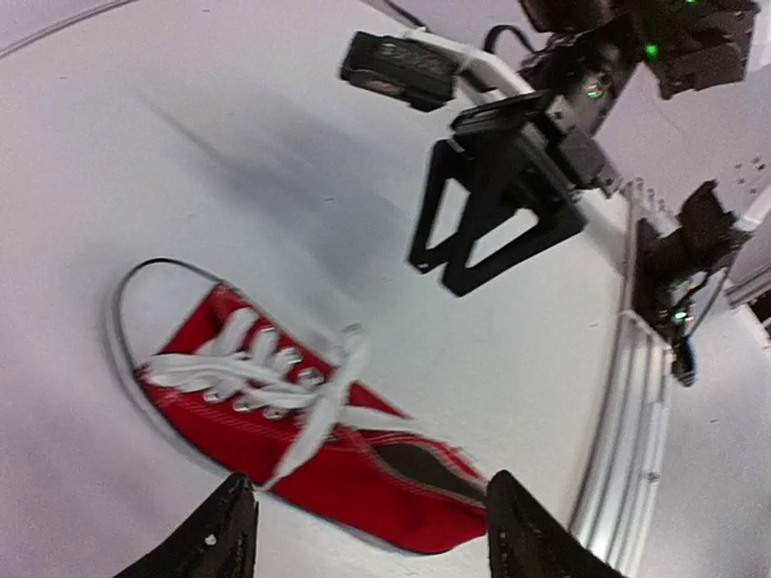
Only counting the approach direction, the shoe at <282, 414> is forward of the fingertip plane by 0.088 meters.
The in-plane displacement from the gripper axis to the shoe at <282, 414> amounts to 0.048 meters left and 0.060 meters down.
